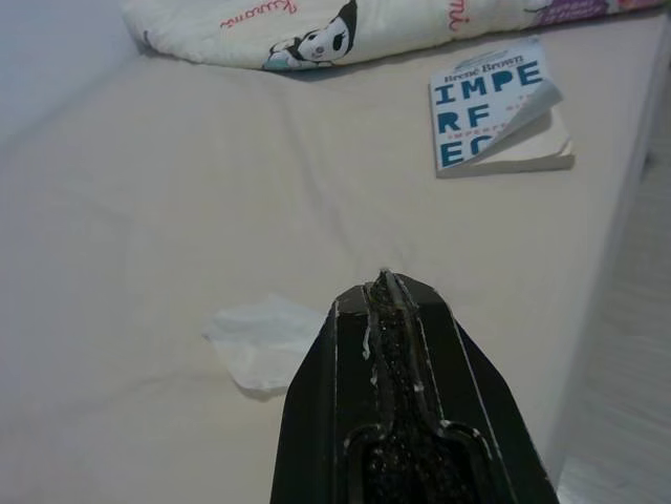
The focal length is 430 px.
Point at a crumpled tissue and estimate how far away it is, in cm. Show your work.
Position in the image: (262, 338)
Edges: (233, 380), (280, 297)
Size in the image = √((280 - 233)² + (380 - 297)²) = 95 px
Physical size ≈ 8.6 cm
Depth = focal length · physical size / size in the image = 430 · 8.6 / 95 = 38.9 cm
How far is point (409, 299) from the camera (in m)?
0.082
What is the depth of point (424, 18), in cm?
61.1
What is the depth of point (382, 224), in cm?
45.4
